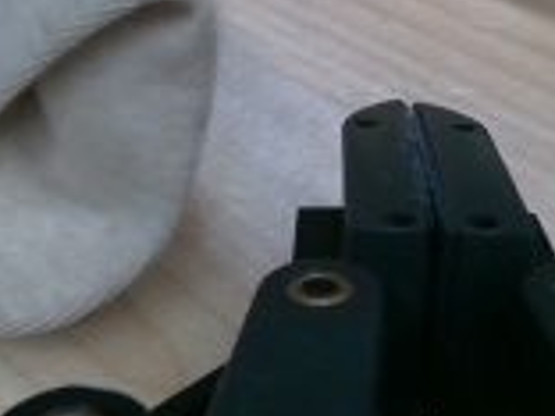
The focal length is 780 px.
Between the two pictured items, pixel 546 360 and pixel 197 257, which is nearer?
pixel 546 360

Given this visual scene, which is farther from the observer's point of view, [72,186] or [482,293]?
[72,186]

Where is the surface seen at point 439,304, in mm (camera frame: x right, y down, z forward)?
(17, 10, 78)

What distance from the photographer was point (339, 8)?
13.1 cm

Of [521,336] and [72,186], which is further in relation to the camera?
[72,186]

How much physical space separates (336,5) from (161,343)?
0.209 ft

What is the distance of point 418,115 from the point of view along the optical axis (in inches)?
3.88

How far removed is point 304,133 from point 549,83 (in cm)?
4.4

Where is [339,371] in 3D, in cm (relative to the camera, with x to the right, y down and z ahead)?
(0.5, 1.3, 6.1)

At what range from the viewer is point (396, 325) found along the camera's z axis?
3.07 inches

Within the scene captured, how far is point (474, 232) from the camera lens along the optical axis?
0.243 feet

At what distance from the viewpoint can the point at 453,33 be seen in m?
0.131

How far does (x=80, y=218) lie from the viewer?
96 millimetres

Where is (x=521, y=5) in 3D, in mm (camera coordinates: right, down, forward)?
(44, -37, 134)

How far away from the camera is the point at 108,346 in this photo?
0.355ft

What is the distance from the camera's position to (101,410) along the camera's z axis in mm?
64

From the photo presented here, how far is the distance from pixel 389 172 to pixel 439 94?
46 millimetres

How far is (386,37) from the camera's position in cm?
13.0

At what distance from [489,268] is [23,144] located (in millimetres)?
59

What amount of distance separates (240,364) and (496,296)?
2.8cm

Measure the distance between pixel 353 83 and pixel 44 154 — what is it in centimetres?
5.2
